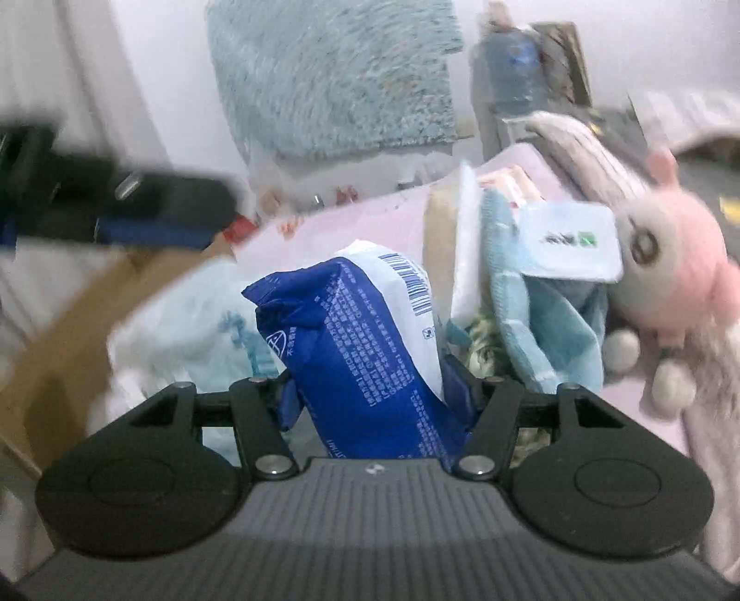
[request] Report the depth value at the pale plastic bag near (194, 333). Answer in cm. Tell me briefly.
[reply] It's 23.0 centimeters away.
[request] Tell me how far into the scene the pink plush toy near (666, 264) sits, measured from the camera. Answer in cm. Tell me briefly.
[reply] Maybe 12.7 centimeters.
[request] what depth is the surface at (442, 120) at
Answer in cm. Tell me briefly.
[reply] I'd estimate 153.3 centimeters.
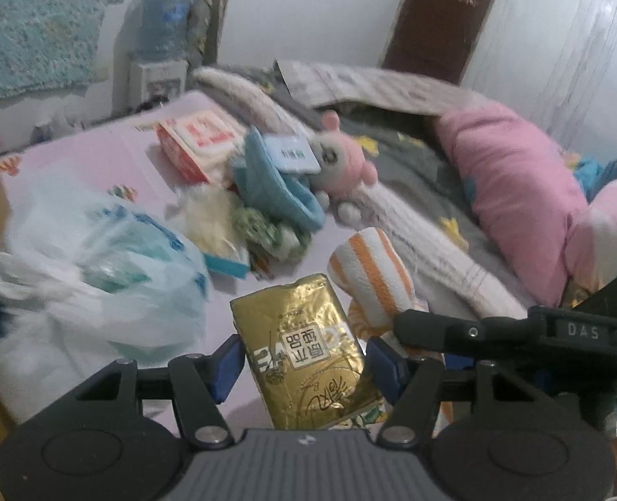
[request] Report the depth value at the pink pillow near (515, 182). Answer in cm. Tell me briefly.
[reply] It's 40.8 centimeters away.
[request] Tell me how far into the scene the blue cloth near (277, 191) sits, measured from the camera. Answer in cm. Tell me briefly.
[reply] Maybe 34.0 centimeters.
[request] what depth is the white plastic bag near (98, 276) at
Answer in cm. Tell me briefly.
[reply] I'd estimate 17.3 centimeters.
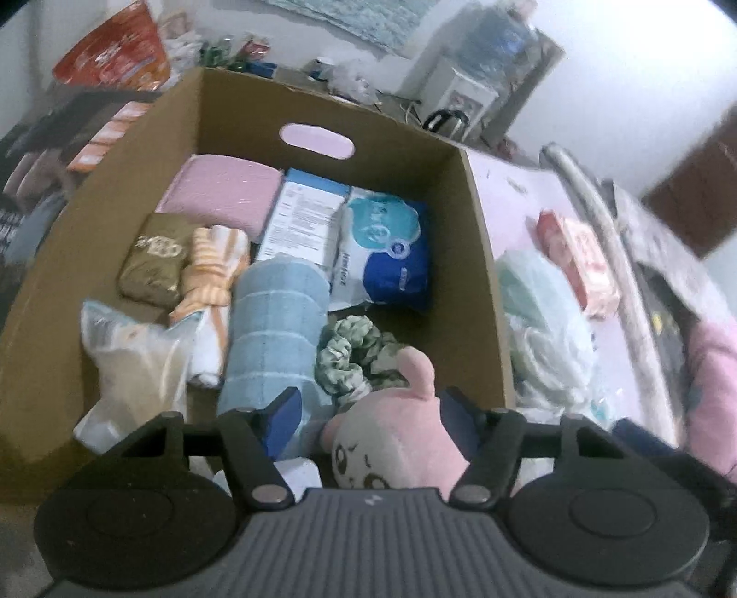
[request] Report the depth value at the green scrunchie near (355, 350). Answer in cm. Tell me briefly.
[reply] It's 24.9 centimeters away.
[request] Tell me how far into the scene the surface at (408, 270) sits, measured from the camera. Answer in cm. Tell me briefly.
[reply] Maybe 26.5 centimeters.
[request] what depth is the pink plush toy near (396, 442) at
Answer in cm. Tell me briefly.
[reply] I'd estimate 16.2 centimeters.
